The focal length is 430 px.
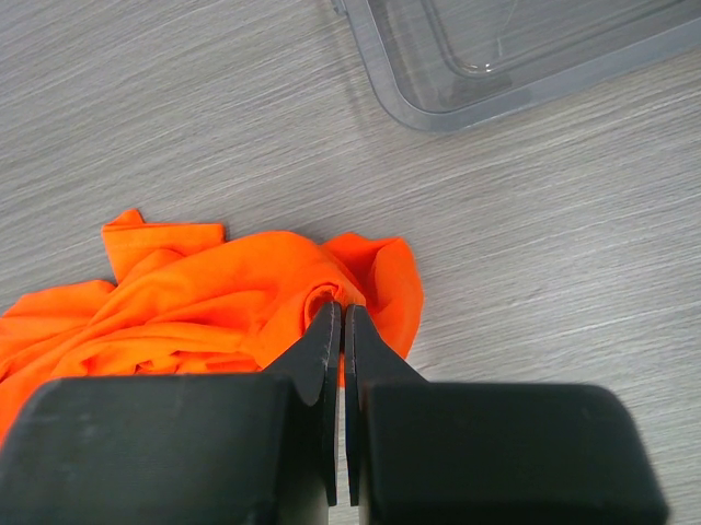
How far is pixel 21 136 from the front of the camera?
410 mm

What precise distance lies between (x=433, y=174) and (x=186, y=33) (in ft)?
0.836

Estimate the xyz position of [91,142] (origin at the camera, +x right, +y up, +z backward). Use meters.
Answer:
(-0.241, 0.111, -0.393)

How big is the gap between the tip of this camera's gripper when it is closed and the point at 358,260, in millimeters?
170

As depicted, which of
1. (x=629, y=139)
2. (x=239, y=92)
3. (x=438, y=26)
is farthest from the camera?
(x=239, y=92)

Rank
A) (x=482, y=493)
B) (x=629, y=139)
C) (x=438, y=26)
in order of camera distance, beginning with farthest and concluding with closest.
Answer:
(x=438, y=26) > (x=629, y=139) > (x=482, y=493)

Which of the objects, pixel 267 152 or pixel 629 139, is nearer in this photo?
pixel 629 139

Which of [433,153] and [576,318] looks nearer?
[576,318]

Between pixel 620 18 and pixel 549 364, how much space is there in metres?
0.254

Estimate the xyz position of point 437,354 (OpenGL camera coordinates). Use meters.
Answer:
(0.064, -0.069, -0.319)

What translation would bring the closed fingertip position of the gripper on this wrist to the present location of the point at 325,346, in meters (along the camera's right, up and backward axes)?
(-0.003, -0.001, 0.050)

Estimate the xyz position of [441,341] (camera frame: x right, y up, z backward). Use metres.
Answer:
(0.067, -0.060, -0.319)

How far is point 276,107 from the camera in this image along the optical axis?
0.357 meters

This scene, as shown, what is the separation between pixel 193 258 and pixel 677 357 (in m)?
0.350

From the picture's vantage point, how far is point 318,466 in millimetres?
60

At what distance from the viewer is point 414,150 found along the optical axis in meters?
0.331

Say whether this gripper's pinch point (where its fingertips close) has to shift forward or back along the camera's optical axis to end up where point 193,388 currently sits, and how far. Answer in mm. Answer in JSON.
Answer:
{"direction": "back", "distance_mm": 115}

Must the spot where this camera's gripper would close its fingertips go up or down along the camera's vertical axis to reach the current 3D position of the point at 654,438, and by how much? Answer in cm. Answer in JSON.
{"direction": "down", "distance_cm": 10.1}

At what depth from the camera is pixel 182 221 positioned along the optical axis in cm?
37.0

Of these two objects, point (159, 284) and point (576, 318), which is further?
point (159, 284)

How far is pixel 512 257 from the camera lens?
1.024ft

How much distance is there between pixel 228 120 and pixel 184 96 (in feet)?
0.164

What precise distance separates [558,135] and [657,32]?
96 mm

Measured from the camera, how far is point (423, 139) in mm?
330

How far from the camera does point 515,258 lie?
31.2cm

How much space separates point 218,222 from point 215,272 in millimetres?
58

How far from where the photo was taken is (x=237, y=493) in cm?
3.0
